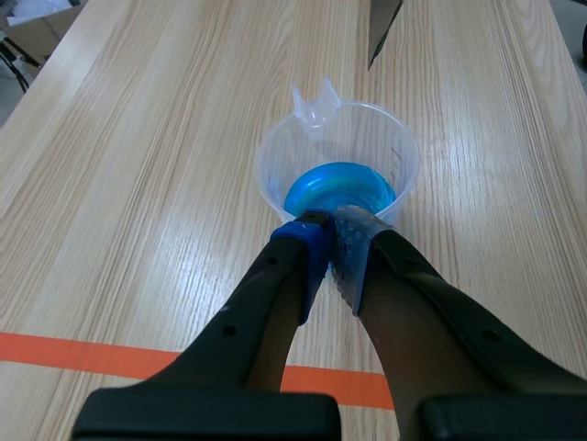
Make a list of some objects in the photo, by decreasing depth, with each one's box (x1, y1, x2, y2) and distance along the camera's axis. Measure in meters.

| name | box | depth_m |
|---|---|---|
| cardboard box | [0, 2, 85, 76] | 1.718 |
| blue translucent object | [284, 162, 396, 217] | 0.265 |
| clear plastic measuring cup | [255, 77, 418, 223] | 0.242 |
| orange tape strip | [0, 333, 393, 410] | 0.223 |

